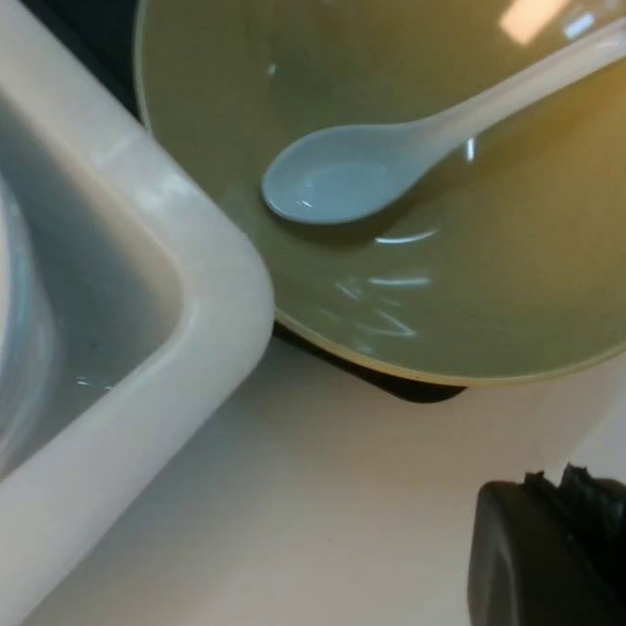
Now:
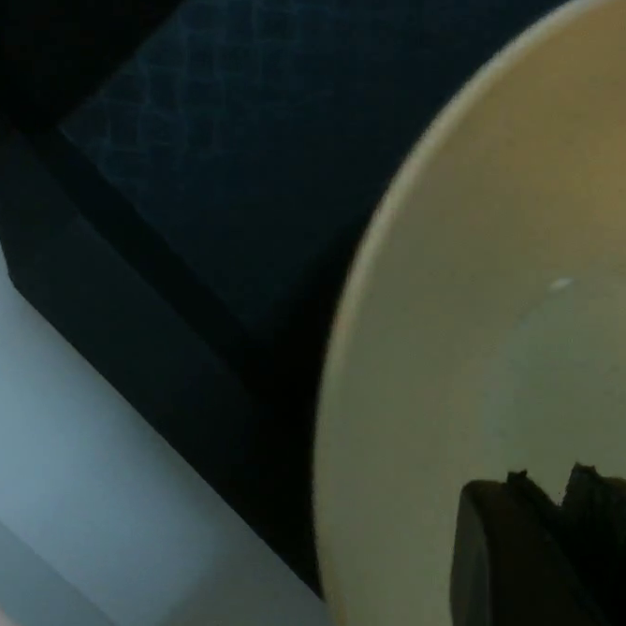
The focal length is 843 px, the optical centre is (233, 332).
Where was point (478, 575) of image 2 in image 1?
on the gripper
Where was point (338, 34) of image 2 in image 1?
out of view
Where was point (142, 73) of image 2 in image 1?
out of view
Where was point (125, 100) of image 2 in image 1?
out of view
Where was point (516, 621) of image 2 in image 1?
on the gripper
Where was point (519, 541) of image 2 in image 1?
on the gripper
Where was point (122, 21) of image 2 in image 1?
out of view
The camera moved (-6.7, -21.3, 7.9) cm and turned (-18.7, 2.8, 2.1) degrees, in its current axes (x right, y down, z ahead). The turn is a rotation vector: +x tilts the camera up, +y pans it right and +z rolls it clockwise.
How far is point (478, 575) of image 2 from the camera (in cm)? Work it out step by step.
Same point in image 1: it moves with the camera, so can't triangulate
Depth by eye ~ 9.9 cm
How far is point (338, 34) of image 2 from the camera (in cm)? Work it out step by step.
Same point in image 1: out of view, so can't triangulate
Depth by eye ~ 24.9 cm
